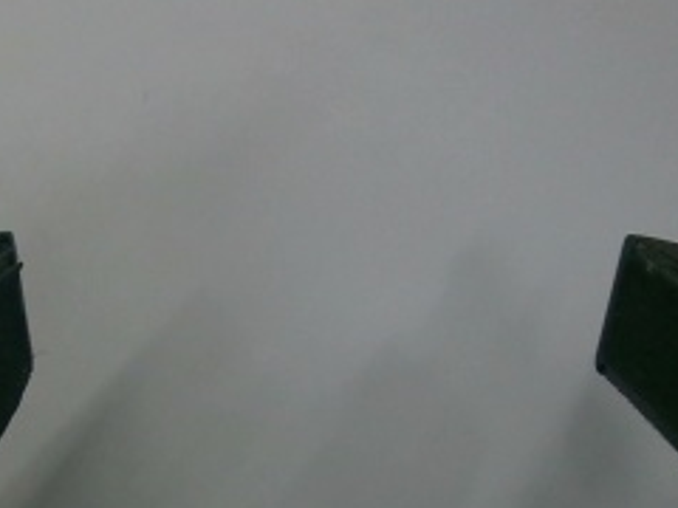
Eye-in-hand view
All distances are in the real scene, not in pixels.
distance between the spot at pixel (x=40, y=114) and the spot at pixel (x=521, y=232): 123 mm
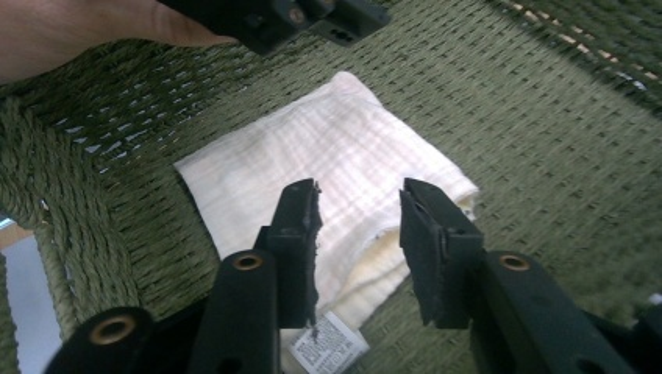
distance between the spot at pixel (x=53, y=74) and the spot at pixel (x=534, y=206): 299 mm
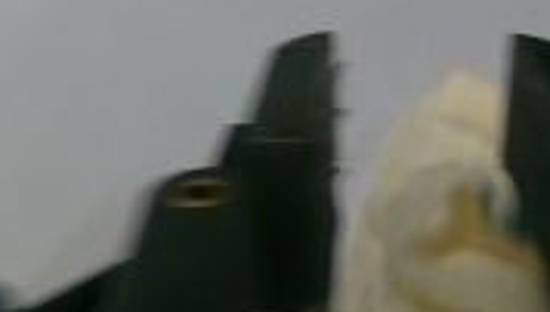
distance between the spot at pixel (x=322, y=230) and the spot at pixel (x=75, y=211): 90 mm
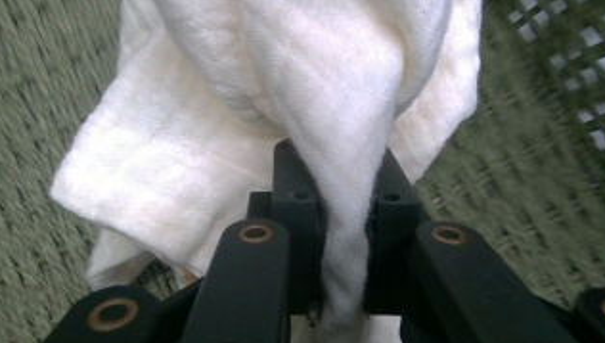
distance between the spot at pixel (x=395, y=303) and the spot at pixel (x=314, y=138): 39 mm
